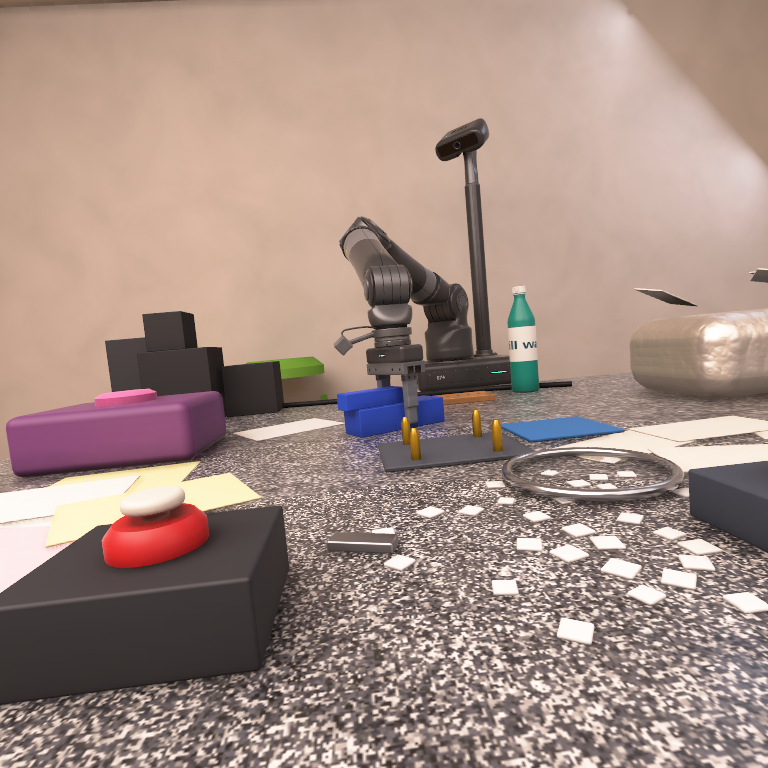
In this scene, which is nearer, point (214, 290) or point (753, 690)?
point (753, 690)

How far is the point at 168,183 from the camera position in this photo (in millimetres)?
1957

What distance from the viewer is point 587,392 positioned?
103.9cm

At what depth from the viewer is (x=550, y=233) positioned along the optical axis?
6.853 feet

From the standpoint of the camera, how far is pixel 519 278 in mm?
2094

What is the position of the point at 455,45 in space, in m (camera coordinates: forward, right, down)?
(1.999, 0.310, -1.466)

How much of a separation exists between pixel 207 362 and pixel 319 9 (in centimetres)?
176.5

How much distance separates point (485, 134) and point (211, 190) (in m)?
1.173

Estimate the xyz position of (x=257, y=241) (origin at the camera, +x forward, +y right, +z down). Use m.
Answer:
(2.001, -0.548, -0.618)

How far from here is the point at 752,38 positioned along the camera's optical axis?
2.088 metres

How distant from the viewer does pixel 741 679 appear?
7.17 inches

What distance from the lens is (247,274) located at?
2.008m

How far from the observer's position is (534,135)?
2.051 m

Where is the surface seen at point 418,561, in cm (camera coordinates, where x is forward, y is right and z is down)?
(30.5, 2.3, 11.7)

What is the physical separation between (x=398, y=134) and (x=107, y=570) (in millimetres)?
2145

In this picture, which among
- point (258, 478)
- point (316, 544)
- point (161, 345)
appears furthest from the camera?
point (161, 345)

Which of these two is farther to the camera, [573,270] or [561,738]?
[573,270]

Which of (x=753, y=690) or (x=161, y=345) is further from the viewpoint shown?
(x=161, y=345)

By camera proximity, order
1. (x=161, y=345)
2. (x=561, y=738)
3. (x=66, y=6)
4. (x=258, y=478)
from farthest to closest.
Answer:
(x=66, y=6) → (x=161, y=345) → (x=258, y=478) → (x=561, y=738)

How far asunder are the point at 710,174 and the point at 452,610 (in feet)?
8.575

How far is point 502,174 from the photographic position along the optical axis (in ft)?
6.739

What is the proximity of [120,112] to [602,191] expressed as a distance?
6.925 feet

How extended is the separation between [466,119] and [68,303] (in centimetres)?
189.2
